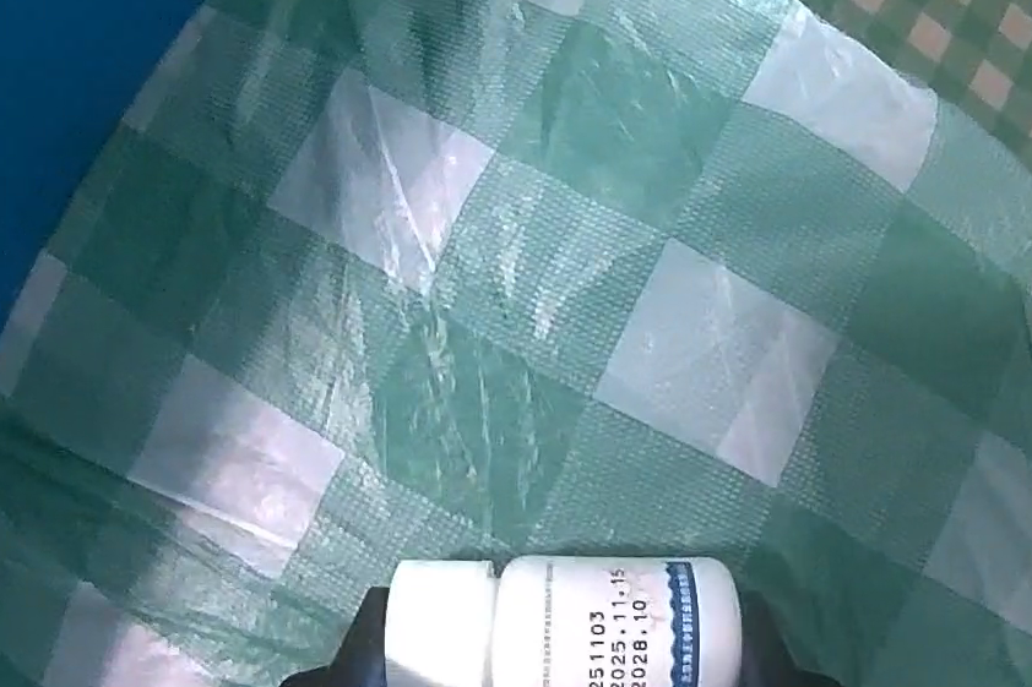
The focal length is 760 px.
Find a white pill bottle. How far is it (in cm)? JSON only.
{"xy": [597, 647], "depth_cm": 10.0}
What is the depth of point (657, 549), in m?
0.124
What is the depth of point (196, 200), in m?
0.123
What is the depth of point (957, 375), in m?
0.125
